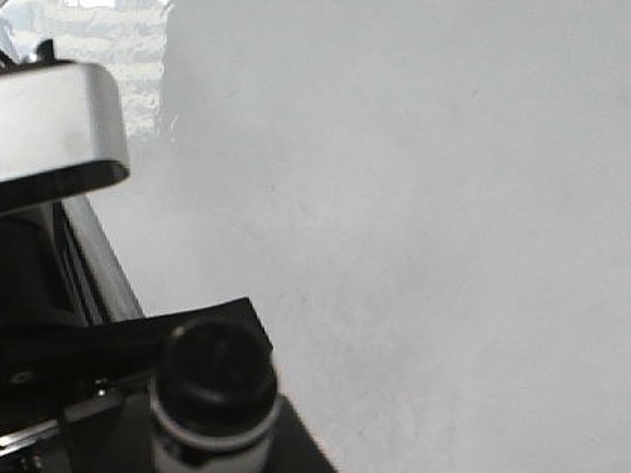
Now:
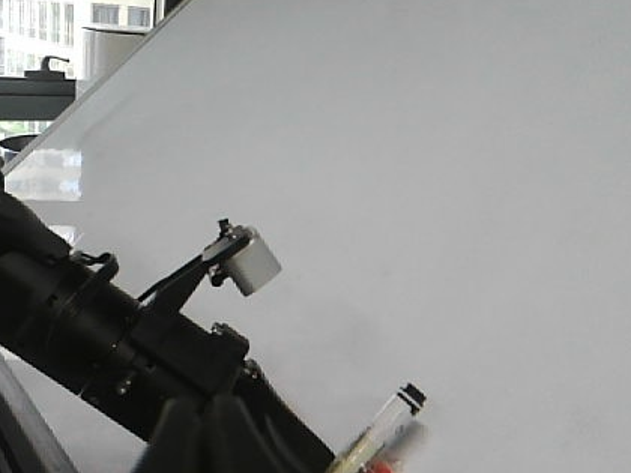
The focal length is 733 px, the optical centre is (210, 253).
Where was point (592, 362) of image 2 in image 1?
out of view
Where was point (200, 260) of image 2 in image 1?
moved
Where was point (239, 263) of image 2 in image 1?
moved
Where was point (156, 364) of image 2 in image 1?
moved
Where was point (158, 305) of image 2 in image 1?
moved
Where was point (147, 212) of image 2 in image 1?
out of view
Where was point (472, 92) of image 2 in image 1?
out of view
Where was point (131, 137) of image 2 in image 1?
out of view
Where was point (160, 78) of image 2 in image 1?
out of view
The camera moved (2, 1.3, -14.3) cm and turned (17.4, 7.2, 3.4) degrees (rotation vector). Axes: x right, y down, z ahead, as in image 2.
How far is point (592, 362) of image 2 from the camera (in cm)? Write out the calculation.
Match in image 1: out of view, so can't triangulate
Depth ≈ 36.8 cm
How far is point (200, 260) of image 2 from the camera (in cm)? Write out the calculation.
Match in image 1: it moved, so can't triangulate
Depth ≈ 36.9 cm
